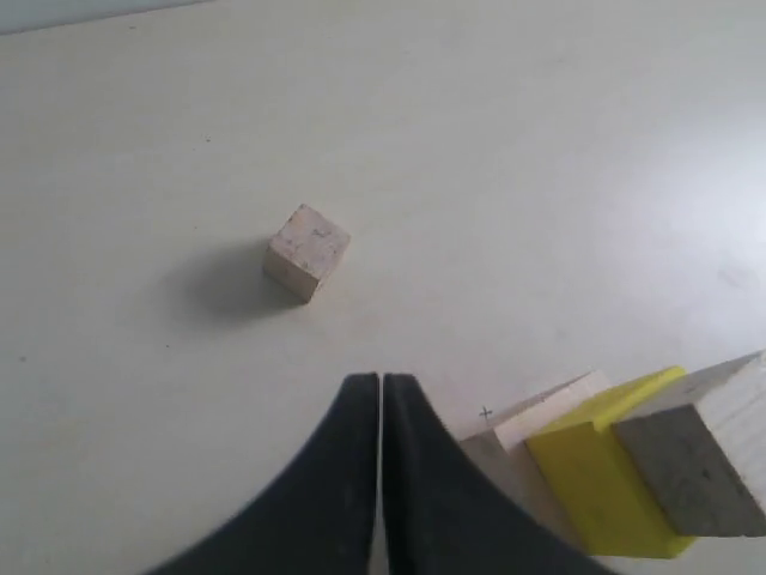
check: width of the small greyish-beige cube @ <306, 248> < 30 mm?

No.

Along the viewing direction, how far away is the small greyish-beige cube @ <306, 248>, in mm? A rough figure will do.

359 mm.

